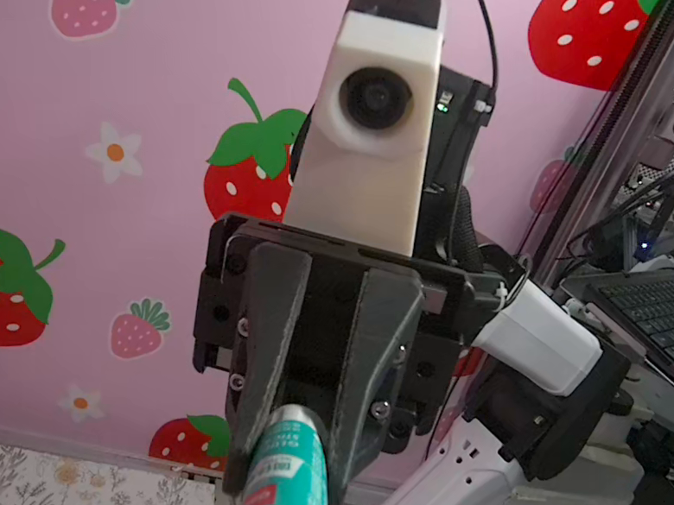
(1) Estimate the camera's range to pixel (582, 351).
[A] 11.7 inches
[B] 19.3 inches
Solution: B
(2) What's the distance from my viewpoint to pixel (670, 202)?
[A] 21.2 inches
[B] 33.3 inches
Solution: A
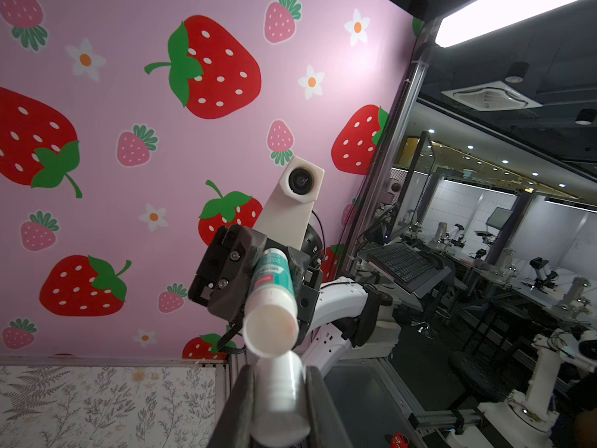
(3) Estimate the camera's range to pixel (118, 22).
[A] 18.1 inches
[B] 32.9 inches
Solution: A
(4) What's the distance from my viewpoint to pixel (185, 195)?
[A] 7.5 inches
[B] 13.1 inches
[C] 40.0 inches
[D] 22.9 inches
Solution: D
